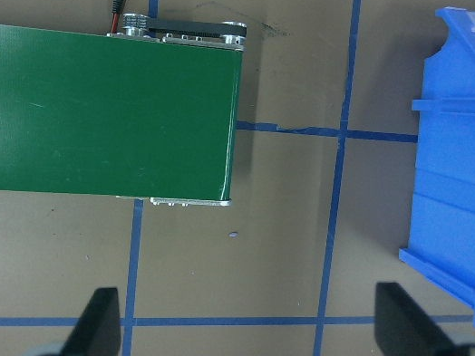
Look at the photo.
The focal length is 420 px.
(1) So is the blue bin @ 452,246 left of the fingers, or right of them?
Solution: right
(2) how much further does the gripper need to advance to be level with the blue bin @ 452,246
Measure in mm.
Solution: 290
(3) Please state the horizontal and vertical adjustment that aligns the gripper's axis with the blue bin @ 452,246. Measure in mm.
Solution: right: 250, then down: 88
